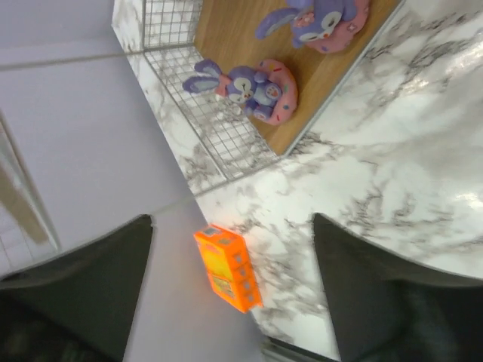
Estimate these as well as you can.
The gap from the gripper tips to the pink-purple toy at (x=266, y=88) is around 16 cm.
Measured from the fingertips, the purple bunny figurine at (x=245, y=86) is 16 cm away.
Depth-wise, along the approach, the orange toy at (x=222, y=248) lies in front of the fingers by 15 cm.
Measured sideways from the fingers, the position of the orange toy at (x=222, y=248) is 3 cm left.
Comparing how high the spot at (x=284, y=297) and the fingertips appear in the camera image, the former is lower.
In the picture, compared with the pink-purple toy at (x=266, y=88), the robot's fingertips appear lower.
